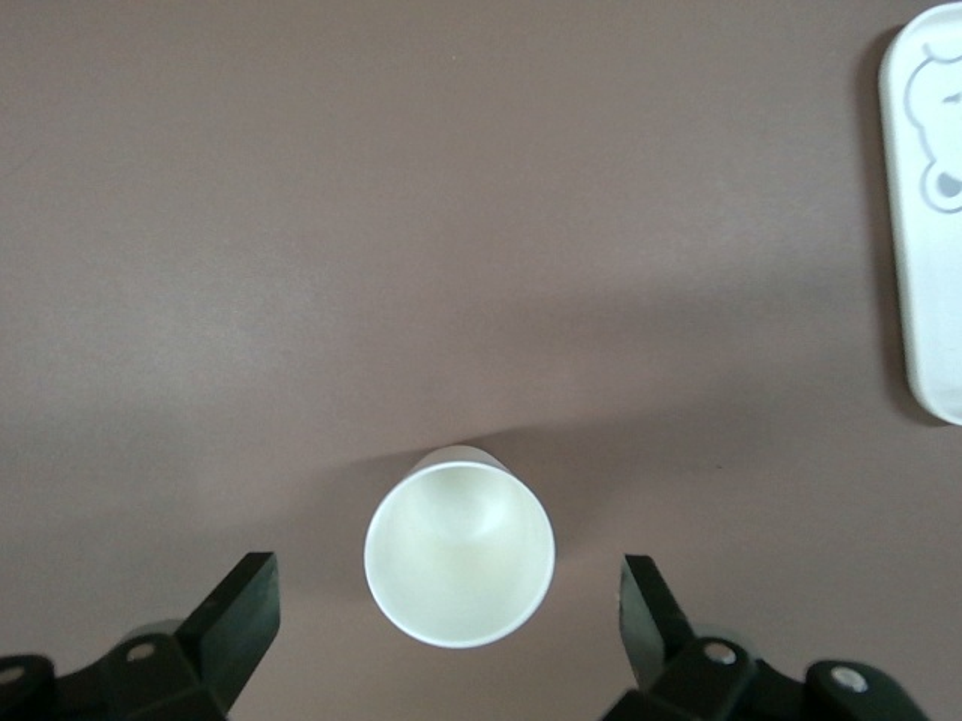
- tcp to the cup at (459,553) along the approach axis, how far
A rough figure will do.
- About 14 cm.
